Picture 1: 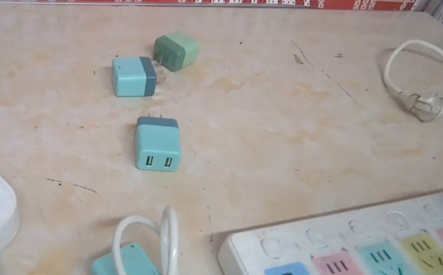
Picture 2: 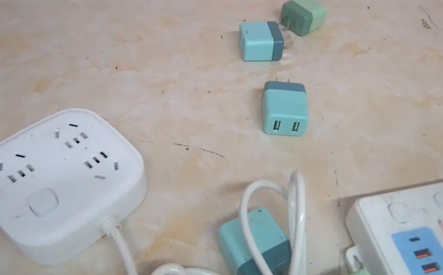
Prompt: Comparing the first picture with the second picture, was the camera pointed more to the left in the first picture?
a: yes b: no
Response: b: no

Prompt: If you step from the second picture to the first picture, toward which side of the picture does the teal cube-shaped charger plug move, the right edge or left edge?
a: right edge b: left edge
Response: b: left edge

